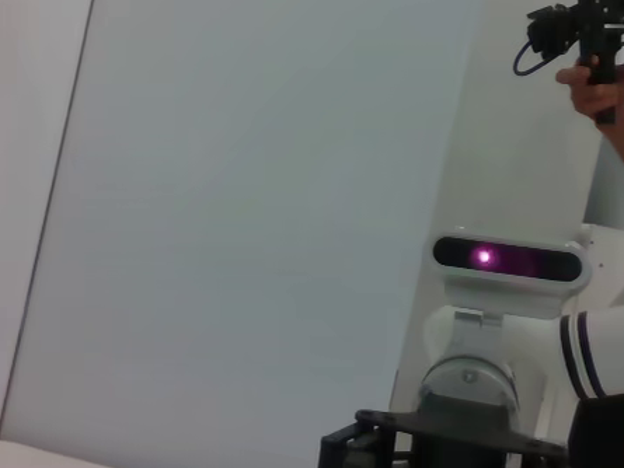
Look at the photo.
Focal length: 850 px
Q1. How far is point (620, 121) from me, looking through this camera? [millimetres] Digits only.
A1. 1097

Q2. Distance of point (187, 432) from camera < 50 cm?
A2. No

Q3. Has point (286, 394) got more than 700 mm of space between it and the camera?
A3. Yes

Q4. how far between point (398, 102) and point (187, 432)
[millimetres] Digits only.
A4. 398

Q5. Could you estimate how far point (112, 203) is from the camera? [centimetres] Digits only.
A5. 88.1

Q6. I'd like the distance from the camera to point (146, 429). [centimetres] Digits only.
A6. 88.1

